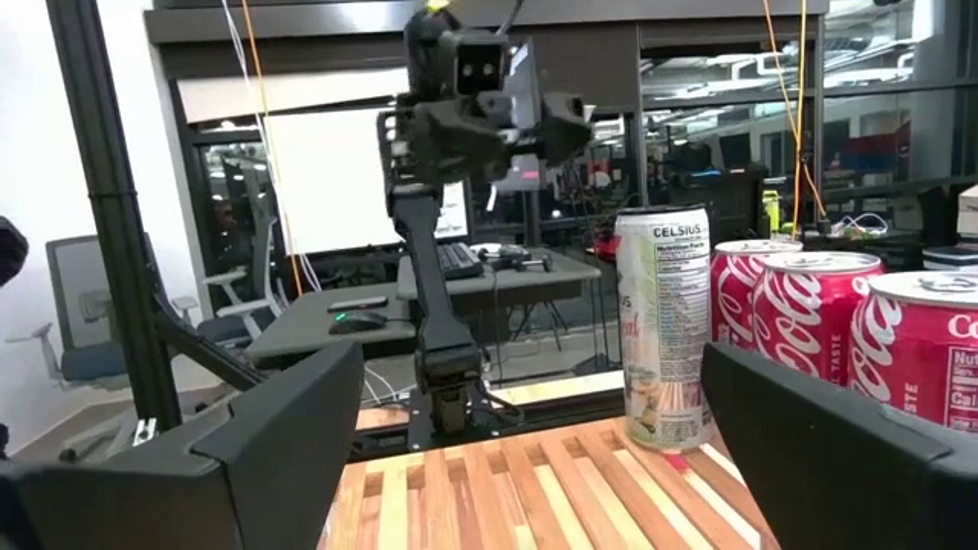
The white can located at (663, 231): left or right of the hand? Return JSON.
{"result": "right"}
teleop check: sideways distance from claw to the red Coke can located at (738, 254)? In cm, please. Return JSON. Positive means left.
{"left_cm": -14.7}
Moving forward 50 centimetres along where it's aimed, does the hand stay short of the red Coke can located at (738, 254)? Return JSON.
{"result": false}
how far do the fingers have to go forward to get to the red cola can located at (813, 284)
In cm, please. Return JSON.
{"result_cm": 13.6}
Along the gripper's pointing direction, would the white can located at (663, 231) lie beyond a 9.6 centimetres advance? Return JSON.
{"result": true}
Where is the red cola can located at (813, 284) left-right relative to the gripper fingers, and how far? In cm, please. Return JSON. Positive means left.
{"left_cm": -14.9}
